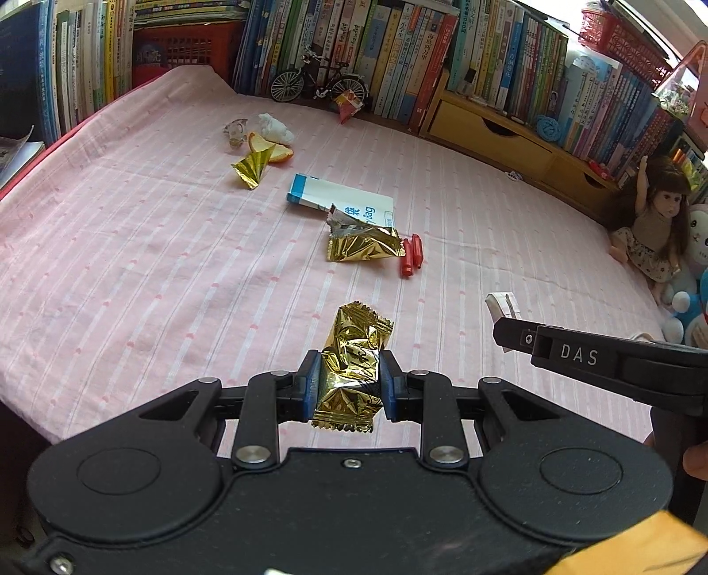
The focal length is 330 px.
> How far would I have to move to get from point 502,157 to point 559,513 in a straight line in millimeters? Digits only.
613
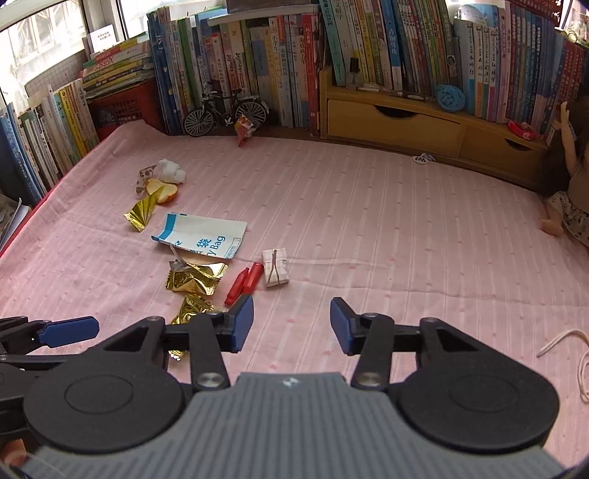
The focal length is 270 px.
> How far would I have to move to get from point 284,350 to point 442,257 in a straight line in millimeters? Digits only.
208
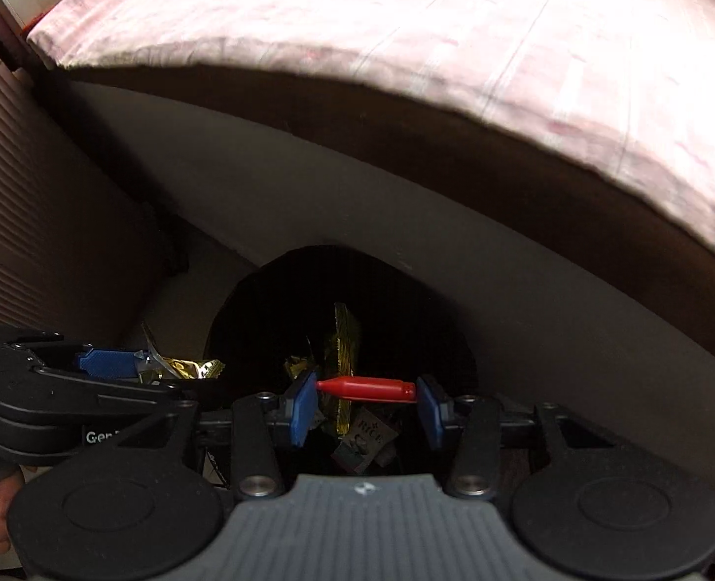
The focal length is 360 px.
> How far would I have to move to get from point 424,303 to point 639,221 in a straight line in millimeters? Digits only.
257
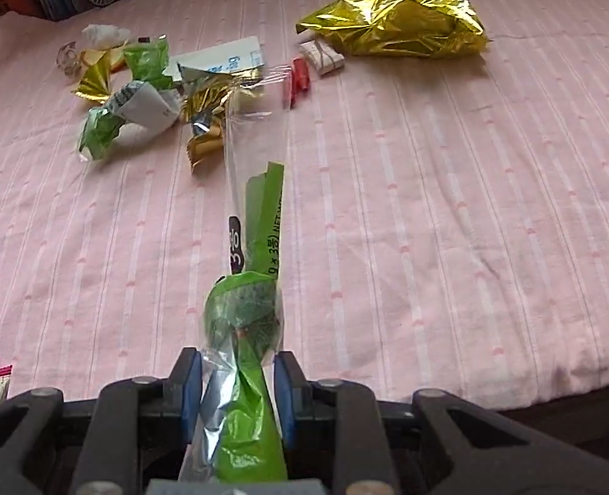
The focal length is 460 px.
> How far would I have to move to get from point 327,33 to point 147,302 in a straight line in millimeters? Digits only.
269
